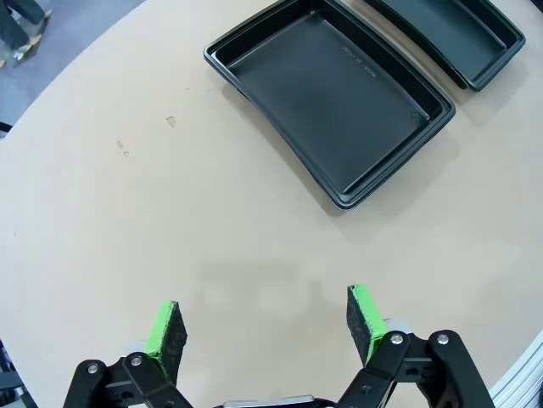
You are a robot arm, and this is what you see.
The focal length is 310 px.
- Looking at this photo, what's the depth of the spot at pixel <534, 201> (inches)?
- 9.0 in.
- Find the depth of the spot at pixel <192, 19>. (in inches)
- 11.5 in.
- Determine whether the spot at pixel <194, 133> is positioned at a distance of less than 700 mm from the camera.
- Yes.
